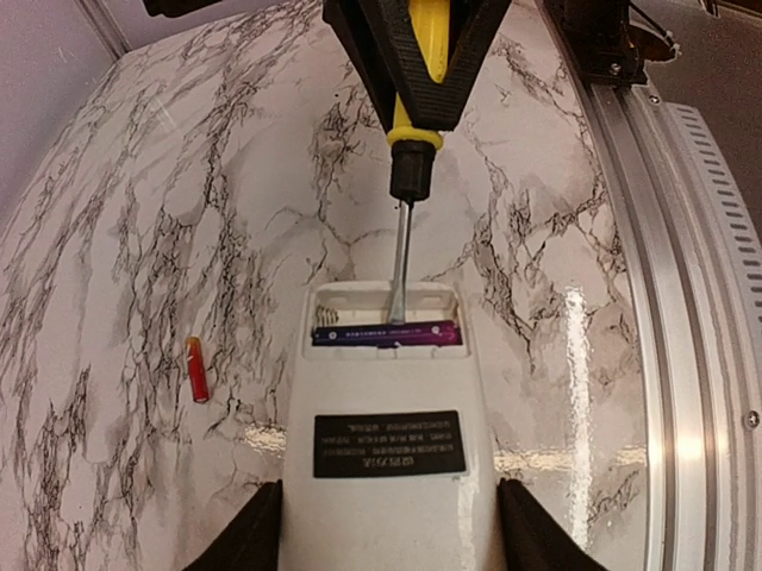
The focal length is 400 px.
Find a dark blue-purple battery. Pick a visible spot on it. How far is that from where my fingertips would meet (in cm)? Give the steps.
Where the fingertips would meet: at (392, 503), depth ≈ 9.3 cm
Dark blue-purple battery: at (441, 333), depth ≈ 11.9 cm
Ahead = object depth - fingertip depth = 11.9 - 9.3 = 2.6 cm
Right of the fingertips ≈ 1.5 cm
Down from the fingertips ≈ -4.1 cm
Straight-line distance = √(ahead² + right² + down²) = √(2.6² + 1.5² + (-4.1)²) = 5.1 cm
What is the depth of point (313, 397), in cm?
10.2
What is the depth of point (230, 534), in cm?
6.6
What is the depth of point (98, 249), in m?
0.309
